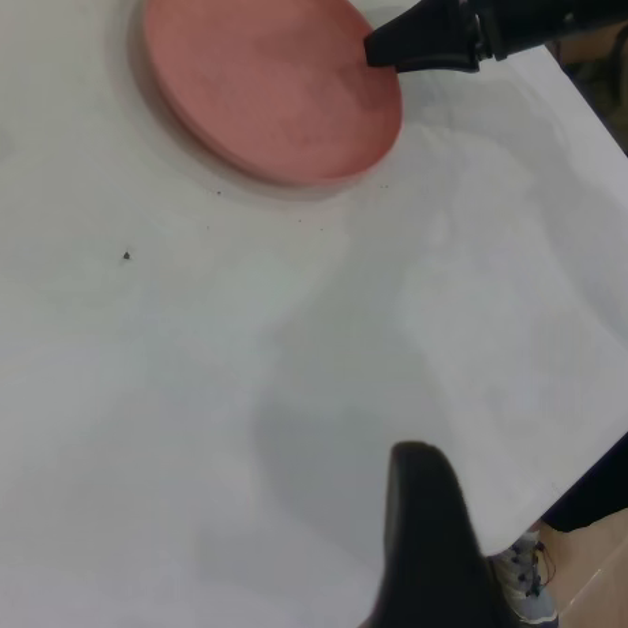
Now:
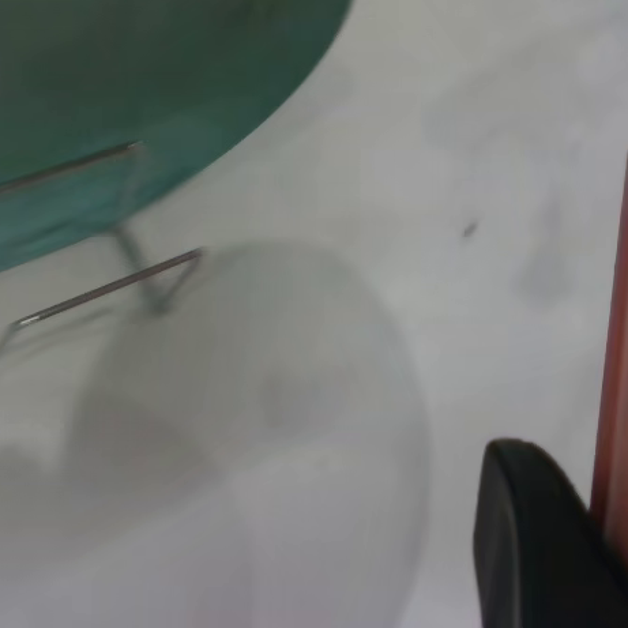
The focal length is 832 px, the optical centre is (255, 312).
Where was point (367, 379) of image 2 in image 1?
[43, 364]
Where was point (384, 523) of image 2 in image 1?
[62, 482]
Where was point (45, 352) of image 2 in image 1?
out of view
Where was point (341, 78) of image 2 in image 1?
[12, 133]
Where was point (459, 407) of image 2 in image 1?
[131, 384]
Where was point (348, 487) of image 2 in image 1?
[26, 453]
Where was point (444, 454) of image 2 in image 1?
[118, 422]
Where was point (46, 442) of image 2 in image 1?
out of view
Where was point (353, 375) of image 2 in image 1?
[30, 362]
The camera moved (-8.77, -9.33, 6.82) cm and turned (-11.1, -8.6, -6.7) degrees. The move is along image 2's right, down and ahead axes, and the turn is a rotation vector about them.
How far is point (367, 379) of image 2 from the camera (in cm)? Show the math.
Same point in image 1: (43, 364)
Lens distortion: small
Corrected for the turn = (43, 364) rotated by (11.1, 8.6, 6.7) degrees = (176, 185)
Shift in y = 185 - 379 = -194 px
Pixels from centre = 185 - 312 = -127 px
Depth = (focal length × move down - pixels from centre × move ahead) / shift = (832 × (-9.33) - (-127) × 6.82) / (-194) = (-7762.56 - (-866.14)) / (-194) = -6896.42 / (-194) = 35.5 cm
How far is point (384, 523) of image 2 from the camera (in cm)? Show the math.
Same point in image 1: (62, 482)
Lens distortion: small
Corrected for the turn = (62, 482) rotated by (11.1, 8.6, 6.7) degrees = (184, 301)
Shift in y = 301 - 523 = -222 px
Pixels from centre = 301 - 312 = -11 px
Depth = (focal length × move down - pixels from centre × move ahead) / shift = (832 × (-9.33) - (-11) × 6.82) / (-222) = (-7762.56 - (-75.02)) / (-222) = -7687.54 / (-222) = 34.6 cm
